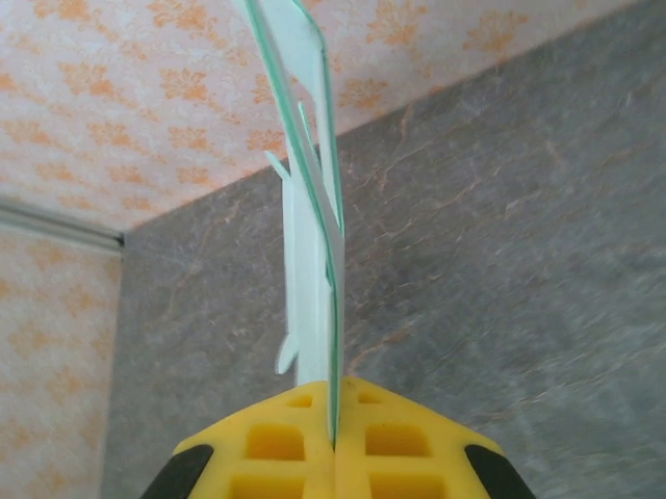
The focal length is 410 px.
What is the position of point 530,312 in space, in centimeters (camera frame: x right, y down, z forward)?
(16.0, 5.5, 33.5)

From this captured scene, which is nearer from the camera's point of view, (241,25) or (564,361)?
(564,361)

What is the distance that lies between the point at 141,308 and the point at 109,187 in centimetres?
19.3

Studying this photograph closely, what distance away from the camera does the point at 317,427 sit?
0.069 metres

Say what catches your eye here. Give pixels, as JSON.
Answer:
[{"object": "sheet", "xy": [315, 218]}]

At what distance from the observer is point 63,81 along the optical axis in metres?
0.411

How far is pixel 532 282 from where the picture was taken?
1.116ft

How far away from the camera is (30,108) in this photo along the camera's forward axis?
0.445m

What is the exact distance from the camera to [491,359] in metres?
0.342

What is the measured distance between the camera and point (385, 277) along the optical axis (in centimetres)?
41.8

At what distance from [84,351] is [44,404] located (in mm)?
96

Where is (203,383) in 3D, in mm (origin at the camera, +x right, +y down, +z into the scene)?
(-173, 178, 525)

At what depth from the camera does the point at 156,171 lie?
574 mm

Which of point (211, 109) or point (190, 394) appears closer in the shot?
point (211, 109)

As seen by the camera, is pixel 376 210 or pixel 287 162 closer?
pixel 376 210

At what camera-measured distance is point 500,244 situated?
0.363m

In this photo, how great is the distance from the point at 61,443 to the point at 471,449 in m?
0.783

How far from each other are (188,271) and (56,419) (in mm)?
327
